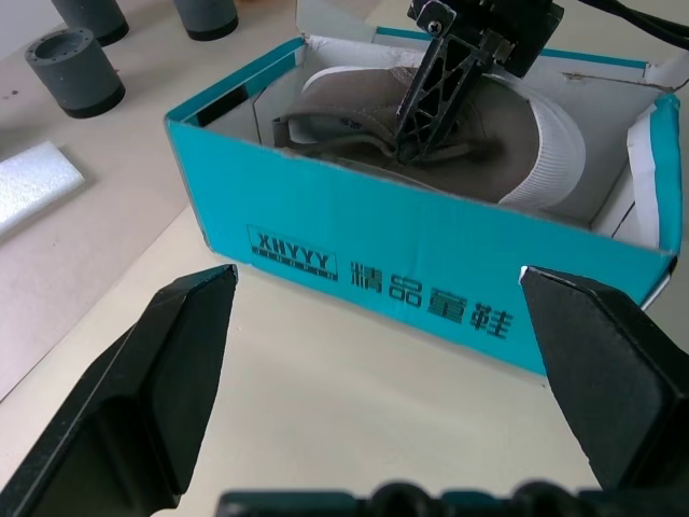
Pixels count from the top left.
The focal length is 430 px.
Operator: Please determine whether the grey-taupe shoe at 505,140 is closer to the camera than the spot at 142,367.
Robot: no
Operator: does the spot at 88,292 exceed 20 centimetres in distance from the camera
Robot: yes
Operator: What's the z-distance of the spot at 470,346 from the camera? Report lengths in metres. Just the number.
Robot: 0.229
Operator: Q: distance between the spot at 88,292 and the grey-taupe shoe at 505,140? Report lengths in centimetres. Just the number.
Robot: 28.1
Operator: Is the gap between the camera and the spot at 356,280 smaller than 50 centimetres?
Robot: yes
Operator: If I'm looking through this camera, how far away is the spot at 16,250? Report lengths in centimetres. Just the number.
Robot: 31.9
